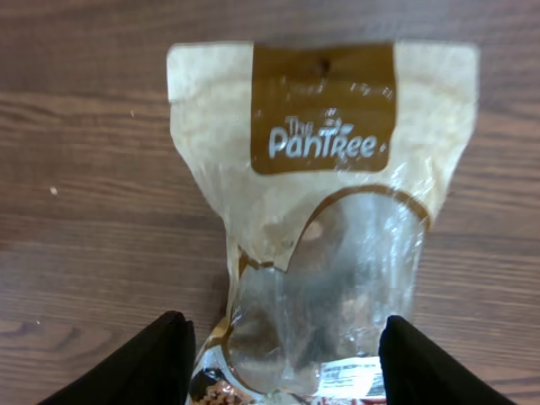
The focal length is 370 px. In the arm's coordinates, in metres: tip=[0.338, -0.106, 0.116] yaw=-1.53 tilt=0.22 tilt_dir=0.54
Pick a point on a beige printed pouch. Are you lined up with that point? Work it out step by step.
Beige printed pouch: at (322, 133)
Going straight down, the gripper lands at: (303, 223)
Error right in the image ≈ 0.008 m
Error up in the image ≈ 0.045 m
Image right, in the arm's axes = (cos(yaw), sin(yaw)) = (cos(-1.53), sin(-1.53)) = (0.041, -0.999)
Image up, in the arm's axes = (-sin(yaw), cos(yaw)) = (0.999, 0.041)
Move = error right * image right + error up * image up = 0.008 * (0.041, -0.999) + 0.045 * (0.999, 0.041) = (0.045, -0.006) m
Target = tip + move = (0.338, -0.106) + (0.045, -0.006) = (0.383, -0.112) m
Distance to move = sqrt(0.045^2 + (-0.006)^2) = 0.045 m
Lined up (within 0.02 m)? 0.045 >= 0.02, so no
